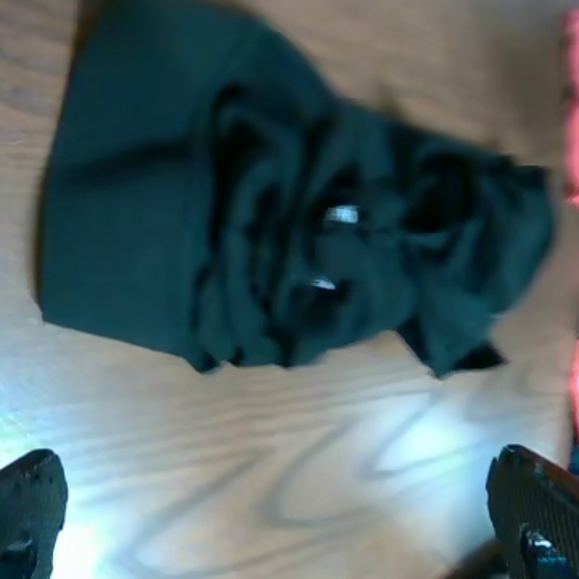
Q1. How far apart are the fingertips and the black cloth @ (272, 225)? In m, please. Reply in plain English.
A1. Measured at the fingertips, my distance to the black cloth @ (272, 225) is 0.168 m.

